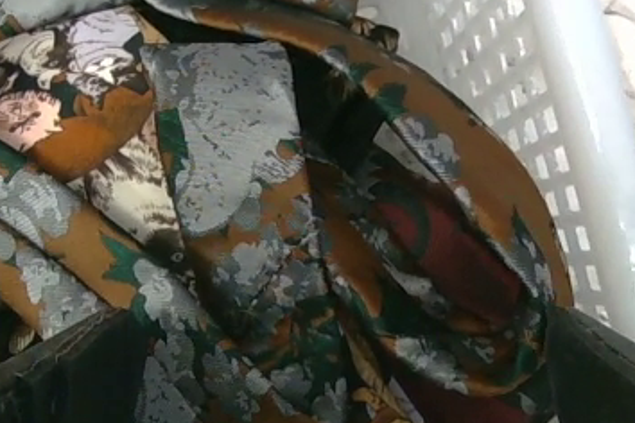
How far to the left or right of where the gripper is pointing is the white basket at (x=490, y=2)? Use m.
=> 0.040 to the right
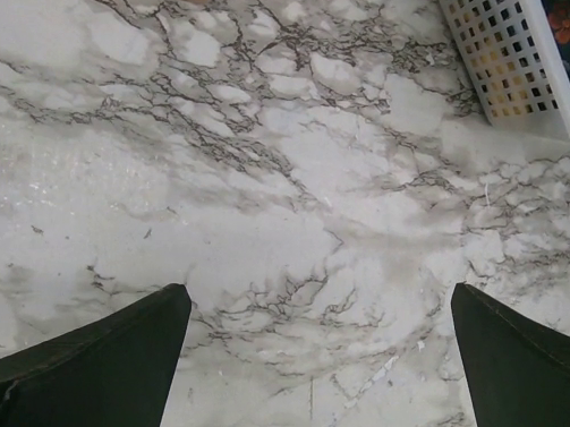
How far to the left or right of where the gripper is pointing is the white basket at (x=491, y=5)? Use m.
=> 0.103 to the right
